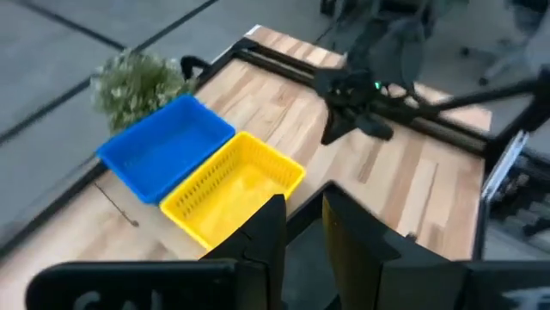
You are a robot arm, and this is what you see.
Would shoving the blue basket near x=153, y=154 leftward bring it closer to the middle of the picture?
no

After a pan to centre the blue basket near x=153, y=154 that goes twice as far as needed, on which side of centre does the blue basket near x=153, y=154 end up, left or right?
right

